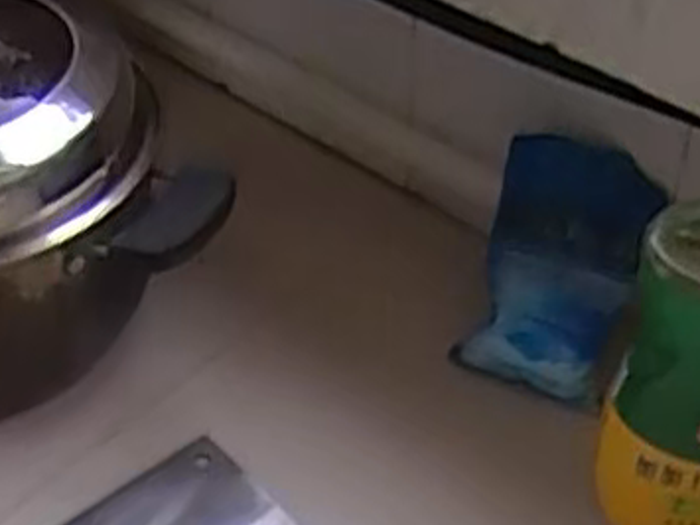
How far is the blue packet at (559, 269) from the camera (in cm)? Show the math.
Opposite edges: (599, 141), (515, 385)
True span ~ 15.2 cm
Span in pixels = sqrt((599 - 515)**2 + (385 - 141)**2) = 258 px
Focal length ~ 1290 px
Depth = focal length * true span / span in pixels = 1290 * 15.2 / 258 = 76.0 cm
